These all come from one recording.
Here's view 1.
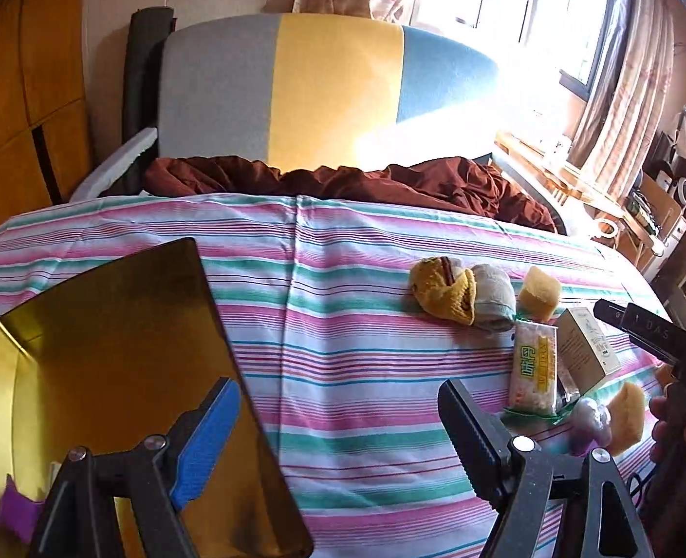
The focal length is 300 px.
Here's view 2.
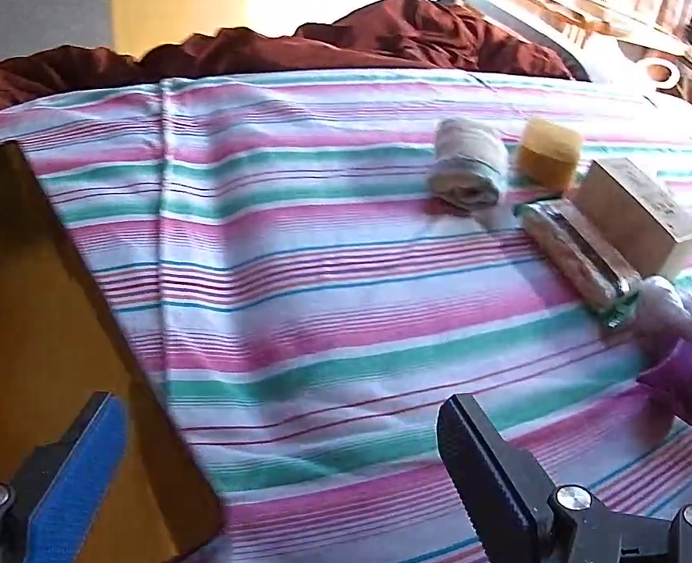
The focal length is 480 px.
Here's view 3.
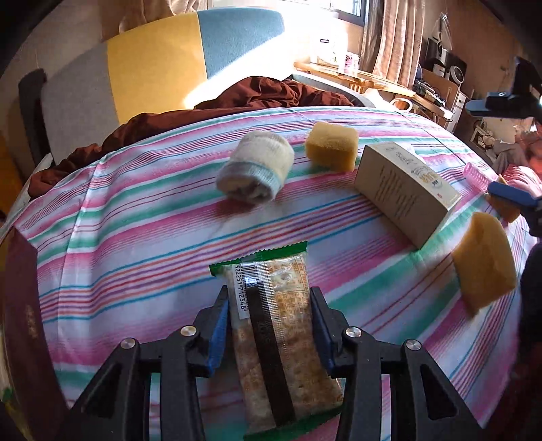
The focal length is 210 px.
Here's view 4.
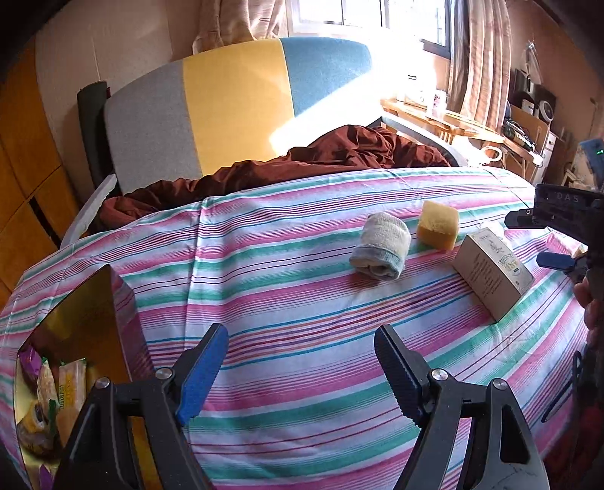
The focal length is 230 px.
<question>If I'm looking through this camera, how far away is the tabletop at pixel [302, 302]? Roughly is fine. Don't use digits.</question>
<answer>Two hundred twenty-four millimetres.</answer>
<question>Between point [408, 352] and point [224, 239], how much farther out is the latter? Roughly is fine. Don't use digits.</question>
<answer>Two hundred sixteen millimetres.</answer>
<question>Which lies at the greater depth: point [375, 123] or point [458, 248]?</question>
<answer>Point [375, 123].</answer>
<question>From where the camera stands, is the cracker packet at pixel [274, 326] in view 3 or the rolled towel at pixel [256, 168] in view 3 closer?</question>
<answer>The cracker packet.</answer>
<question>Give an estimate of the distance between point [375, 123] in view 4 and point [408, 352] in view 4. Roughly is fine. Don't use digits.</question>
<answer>One thousand sixteen millimetres.</answer>
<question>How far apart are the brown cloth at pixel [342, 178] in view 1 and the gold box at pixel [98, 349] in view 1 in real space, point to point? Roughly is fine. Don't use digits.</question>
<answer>Three hundred ninety-four millimetres.</answer>
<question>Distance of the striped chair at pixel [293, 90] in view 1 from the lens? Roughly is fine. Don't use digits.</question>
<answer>Seven hundred fifty-three millimetres.</answer>
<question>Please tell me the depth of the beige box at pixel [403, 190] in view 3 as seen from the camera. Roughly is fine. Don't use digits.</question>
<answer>One hundred forty-seven millimetres.</answer>
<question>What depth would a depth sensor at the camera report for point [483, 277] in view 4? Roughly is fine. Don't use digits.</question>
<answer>One hundred ninety-nine millimetres.</answer>
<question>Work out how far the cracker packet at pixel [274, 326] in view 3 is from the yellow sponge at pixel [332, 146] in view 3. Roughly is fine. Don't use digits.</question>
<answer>One hundred eighty-three millimetres.</answer>
